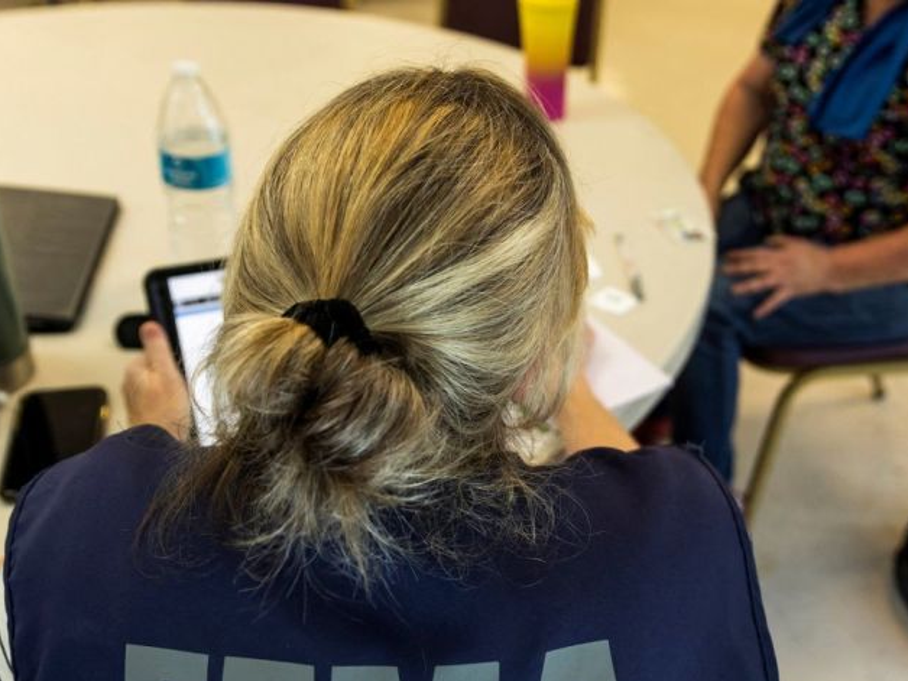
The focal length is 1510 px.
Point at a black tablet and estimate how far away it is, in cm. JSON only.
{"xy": [190, 323], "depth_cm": 138.1}
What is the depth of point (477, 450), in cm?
102.5
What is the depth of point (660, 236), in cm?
173.7
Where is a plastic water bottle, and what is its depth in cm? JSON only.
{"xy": [195, 168], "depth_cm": 157.6}
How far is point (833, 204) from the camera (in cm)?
198.1
